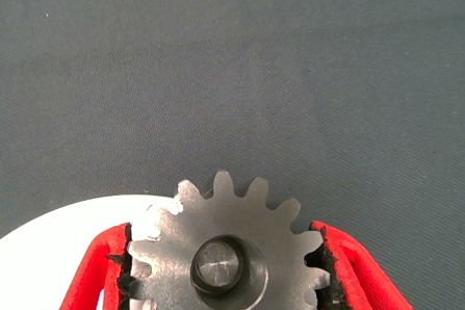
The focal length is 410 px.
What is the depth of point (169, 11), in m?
0.15
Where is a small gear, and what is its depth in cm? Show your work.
Location: (227, 285)
Endpoints: (134, 286), (322, 269)
Size in the image = √((322 − 134)² + (286 − 269)²) = 189 px
True size ≈ 3.7 cm
Distance from the camera = focal length × true size / size in the image = 410 × 3.7 / 189 = 8.0 cm
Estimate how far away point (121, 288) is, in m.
0.08
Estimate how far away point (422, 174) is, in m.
0.15
